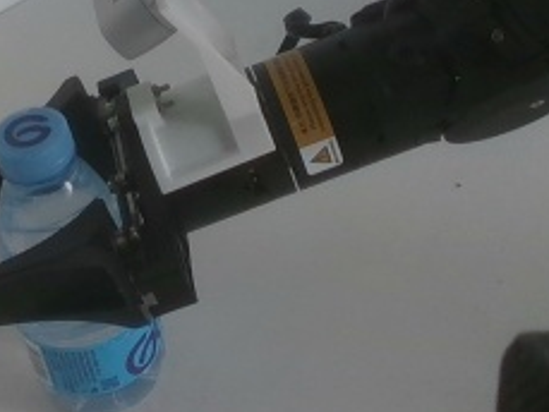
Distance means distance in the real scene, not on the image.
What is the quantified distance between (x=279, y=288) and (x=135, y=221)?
6.29 inches

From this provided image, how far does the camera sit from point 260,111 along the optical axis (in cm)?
40.5

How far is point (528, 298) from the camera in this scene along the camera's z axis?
0.54 metres

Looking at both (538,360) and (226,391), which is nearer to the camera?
(538,360)

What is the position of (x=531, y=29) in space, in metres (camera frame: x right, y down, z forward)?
(0.090, -0.063, 0.399)

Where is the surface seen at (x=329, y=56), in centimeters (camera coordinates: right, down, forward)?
(2.1, -5.7, 41.5)

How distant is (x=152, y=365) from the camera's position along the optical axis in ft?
1.68

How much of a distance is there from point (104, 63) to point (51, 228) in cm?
29.3

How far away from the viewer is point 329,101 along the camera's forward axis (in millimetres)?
413

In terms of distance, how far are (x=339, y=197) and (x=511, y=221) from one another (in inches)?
3.49

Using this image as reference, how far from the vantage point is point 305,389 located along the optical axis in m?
0.52

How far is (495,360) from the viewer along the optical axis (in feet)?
1.71

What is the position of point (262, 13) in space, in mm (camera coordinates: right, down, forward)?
(-8, -127, 715)

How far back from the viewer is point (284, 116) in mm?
412

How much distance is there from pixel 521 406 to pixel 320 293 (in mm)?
440

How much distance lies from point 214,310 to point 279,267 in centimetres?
4.2

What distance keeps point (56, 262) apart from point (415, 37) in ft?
0.52

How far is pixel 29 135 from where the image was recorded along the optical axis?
0.41 metres

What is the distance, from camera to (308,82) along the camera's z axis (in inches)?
16.24
